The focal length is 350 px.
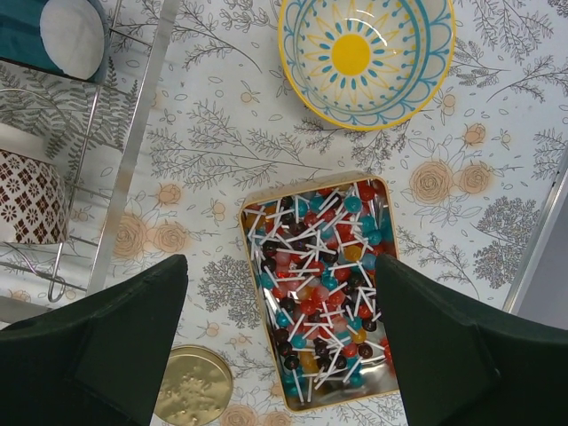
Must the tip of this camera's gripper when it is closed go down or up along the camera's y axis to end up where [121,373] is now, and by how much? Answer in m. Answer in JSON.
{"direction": "down", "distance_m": 0.022}

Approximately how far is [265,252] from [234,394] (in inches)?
6.27

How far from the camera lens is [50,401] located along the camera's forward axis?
65 millimetres

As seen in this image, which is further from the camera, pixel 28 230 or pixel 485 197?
pixel 485 197

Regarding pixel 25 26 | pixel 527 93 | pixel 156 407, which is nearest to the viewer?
pixel 25 26

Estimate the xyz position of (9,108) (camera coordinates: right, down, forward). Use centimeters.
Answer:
(-22.5, -8.9, 28.3)

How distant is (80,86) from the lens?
0.924 ft

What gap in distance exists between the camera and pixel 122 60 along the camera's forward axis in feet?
0.916

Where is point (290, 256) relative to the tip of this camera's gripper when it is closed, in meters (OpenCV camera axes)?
(0.007, 0.015, 0.153)

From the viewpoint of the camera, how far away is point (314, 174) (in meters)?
0.306

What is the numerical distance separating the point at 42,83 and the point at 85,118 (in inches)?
1.64

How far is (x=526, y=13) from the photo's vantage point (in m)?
0.286

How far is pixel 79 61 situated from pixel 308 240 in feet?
0.660

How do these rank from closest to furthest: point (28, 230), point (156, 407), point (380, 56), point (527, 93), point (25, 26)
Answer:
point (25, 26) < point (28, 230) < point (380, 56) < point (527, 93) < point (156, 407)

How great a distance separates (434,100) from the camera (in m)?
0.298

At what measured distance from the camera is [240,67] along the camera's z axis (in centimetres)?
28.5

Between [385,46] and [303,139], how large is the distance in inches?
3.82

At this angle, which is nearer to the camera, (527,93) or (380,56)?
(380,56)

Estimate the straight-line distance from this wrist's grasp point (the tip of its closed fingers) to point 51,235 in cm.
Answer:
15.3

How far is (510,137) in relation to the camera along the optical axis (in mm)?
308

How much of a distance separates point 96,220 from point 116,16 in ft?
0.540

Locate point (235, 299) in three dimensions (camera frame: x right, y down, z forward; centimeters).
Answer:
(-4.6, 7.8, 32.8)

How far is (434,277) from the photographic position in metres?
0.333

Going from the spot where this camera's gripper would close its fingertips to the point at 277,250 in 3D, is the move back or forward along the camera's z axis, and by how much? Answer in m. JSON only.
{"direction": "forward", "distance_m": 0.151}

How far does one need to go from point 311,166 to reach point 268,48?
10.3 cm

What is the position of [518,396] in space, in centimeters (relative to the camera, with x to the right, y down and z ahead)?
(4.1, 3.2, 6.1)

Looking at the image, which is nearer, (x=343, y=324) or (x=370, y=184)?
(x=370, y=184)
